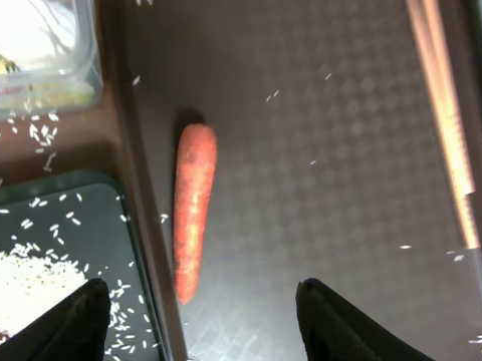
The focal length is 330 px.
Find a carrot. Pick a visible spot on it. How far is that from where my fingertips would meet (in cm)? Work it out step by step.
Where the fingertips would meet: at (202, 296), depth ≈ 9.5 cm
Carrot: at (197, 145), depth ≈ 23.2 cm
Ahead = object depth − fingertip depth = 23.2 − 9.5 = 13.7 cm
Right of the fingertips ≈ -0.5 cm
Down from the fingertips ≈ -5.9 cm
Total distance = √(ahead² + right² + down²) = √(13.7² + (-0.5)² + (-5.9)²) = 14.9 cm
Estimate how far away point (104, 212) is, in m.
0.250
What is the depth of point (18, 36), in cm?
21.0
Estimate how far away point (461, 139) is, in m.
0.283
